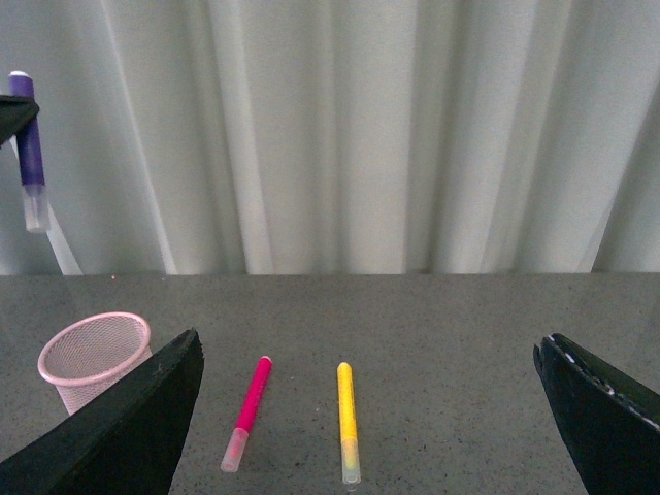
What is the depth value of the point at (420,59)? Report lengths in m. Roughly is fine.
0.50 m
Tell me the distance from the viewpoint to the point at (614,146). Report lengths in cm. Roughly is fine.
54 cm
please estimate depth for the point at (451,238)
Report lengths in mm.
652 mm
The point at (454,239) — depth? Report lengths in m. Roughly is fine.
0.65 m
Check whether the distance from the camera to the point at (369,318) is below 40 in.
Yes
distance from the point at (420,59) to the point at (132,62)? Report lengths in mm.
346 mm
